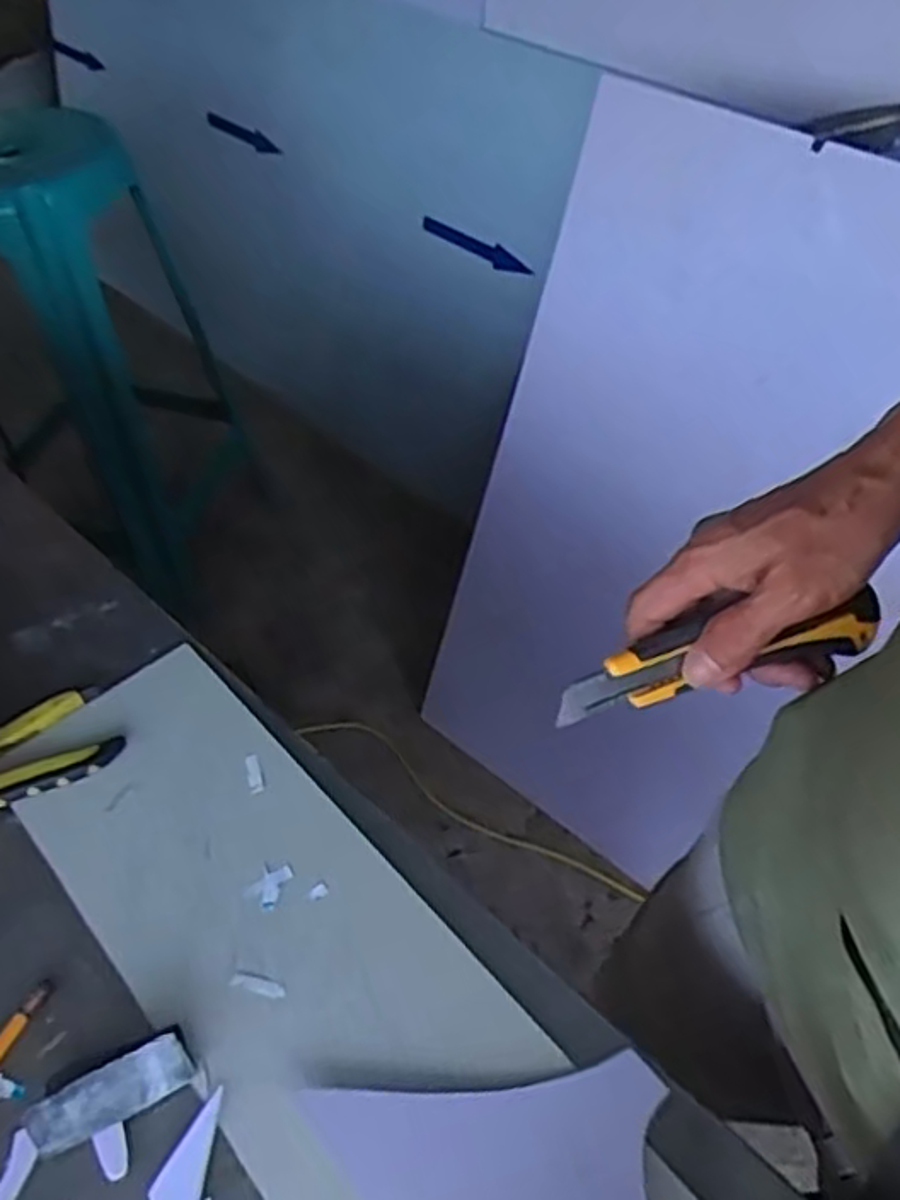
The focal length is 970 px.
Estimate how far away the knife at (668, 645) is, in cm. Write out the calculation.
Edges: (561, 695), (880, 615)
Actual span parallel to the image plane: about 15.7 cm
Span in the image = sqrt((880 - 561)^2 + (695 - 615)^2) = 329 px
Depth = focal length * actual span / span in the image = 970 * 15.7 / 329 = 46.3 cm
